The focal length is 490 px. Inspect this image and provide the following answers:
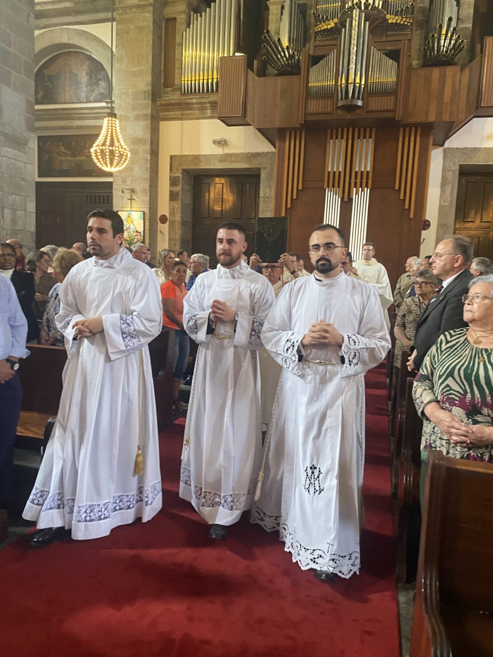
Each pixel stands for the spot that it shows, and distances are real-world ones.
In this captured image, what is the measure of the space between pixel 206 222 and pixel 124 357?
9.34 m

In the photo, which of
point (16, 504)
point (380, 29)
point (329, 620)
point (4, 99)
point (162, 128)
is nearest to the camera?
point (329, 620)

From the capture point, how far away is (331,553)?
264cm

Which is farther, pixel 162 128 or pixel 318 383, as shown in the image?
pixel 162 128

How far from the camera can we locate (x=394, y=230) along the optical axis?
9594mm

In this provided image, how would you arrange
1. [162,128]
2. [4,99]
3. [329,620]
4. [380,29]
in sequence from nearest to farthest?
[329,620], [4,99], [380,29], [162,128]

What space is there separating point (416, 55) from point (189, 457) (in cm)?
986

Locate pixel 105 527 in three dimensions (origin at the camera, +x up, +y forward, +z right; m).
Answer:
(-1.19, 2.93, -0.84)

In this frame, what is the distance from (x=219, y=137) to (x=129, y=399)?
9275 mm

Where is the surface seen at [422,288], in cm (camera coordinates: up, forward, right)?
(35, 433, 155)

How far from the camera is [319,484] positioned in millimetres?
2734

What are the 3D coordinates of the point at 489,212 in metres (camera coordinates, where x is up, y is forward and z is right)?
(2.56, 10.85, 5.38)

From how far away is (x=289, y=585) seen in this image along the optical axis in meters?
2.60

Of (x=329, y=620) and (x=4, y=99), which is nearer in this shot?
(x=329, y=620)

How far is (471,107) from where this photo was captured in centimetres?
828

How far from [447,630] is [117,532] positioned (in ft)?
6.74

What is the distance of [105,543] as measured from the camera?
2.90m

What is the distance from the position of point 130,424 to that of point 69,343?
2.05 feet

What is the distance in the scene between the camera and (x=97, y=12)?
11.2 m

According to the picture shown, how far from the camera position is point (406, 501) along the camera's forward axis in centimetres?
269

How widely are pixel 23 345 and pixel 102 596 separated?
155 cm

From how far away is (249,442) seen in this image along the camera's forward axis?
3168 millimetres

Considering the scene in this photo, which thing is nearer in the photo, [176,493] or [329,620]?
[329,620]
